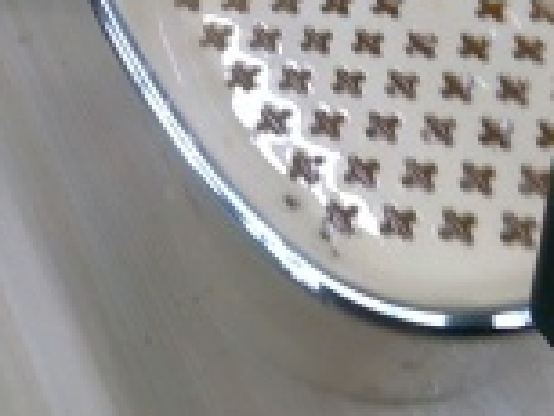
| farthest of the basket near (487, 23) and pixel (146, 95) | the basket near (487, 23) |
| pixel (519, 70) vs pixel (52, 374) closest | pixel (519, 70) |
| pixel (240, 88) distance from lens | 17.0 cm |
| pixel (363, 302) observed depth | 12.6 cm |
